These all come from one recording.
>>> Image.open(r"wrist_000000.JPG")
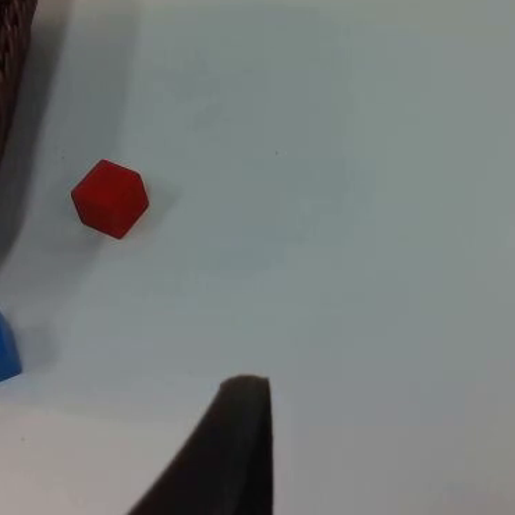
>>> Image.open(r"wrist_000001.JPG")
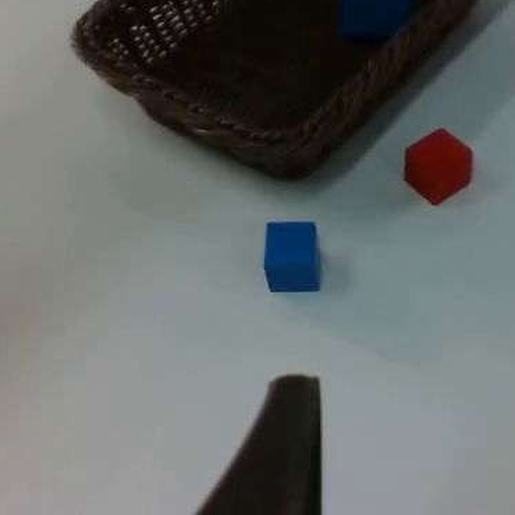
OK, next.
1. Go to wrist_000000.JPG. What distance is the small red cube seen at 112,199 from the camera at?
479 mm
